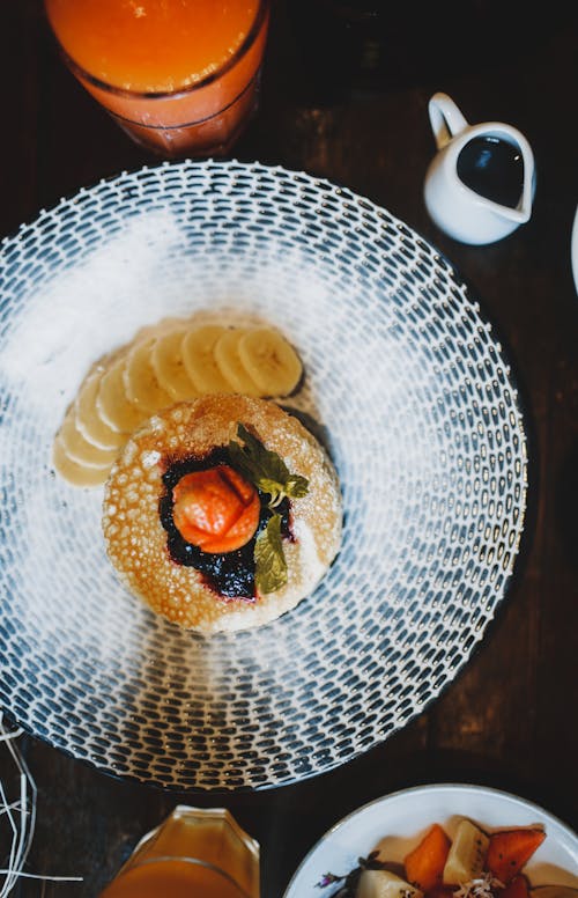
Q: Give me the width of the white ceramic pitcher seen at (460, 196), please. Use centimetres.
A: Approximately 5.0 centimetres.
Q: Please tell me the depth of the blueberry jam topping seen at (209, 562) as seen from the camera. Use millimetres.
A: Approximately 528 millimetres.
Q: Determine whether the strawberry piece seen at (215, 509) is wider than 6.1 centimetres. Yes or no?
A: No.
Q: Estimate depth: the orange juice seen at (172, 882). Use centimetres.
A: Approximately 53.5 centimetres.
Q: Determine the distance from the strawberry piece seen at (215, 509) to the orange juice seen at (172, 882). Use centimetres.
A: Approximately 17.3 centimetres.
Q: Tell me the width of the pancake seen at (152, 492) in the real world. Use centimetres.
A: Approximately 10.4 centimetres.
